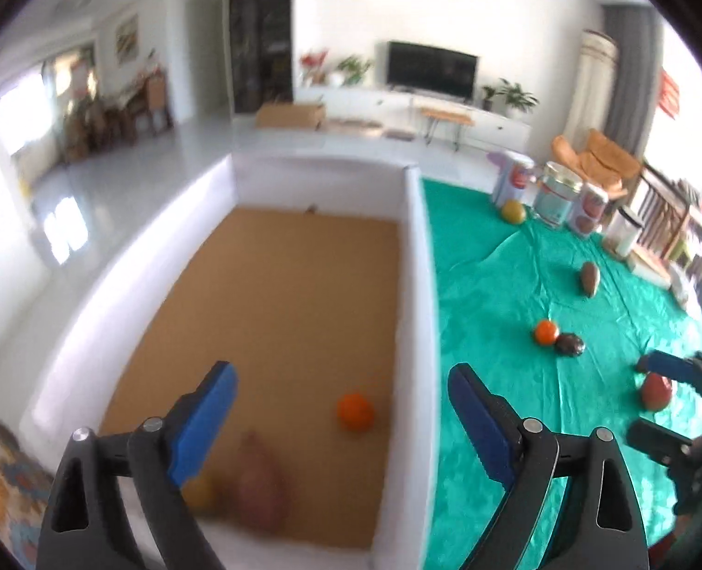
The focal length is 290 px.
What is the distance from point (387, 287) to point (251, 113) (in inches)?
121.15

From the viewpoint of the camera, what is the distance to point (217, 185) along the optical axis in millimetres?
364

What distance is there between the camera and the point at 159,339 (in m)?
0.250

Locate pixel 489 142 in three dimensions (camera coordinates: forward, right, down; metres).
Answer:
(2.125, 1.258, -1.277)

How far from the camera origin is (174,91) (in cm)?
238.6

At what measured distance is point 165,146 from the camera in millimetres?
2316

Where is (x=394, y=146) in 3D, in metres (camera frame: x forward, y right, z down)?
(2.056, 0.348, -1.094)

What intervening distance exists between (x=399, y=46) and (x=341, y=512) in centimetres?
283.2

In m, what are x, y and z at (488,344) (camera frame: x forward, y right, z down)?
(0.273, 0.146, 0.063)

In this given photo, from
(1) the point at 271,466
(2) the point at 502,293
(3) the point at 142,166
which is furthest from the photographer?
(3) the point at 142,166

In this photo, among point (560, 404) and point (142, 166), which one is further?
point (142, 166)

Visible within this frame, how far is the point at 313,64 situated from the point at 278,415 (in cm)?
289.3

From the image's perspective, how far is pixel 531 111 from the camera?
188.1cm

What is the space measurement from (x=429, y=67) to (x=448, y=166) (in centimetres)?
105.4

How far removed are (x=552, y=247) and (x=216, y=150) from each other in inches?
95.98

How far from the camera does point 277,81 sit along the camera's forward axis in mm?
2235

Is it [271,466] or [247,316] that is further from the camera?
[247,316]

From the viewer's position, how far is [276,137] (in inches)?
84.94

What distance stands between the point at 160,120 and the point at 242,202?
3644 millimetres

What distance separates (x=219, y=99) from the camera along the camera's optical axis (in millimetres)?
2972

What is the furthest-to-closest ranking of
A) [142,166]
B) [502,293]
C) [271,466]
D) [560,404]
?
1. [142,166]
2. [502,293]
3. [560,404]
4. [271,466]

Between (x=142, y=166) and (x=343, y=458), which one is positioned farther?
(x=142, y=166)

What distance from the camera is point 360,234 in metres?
0.384
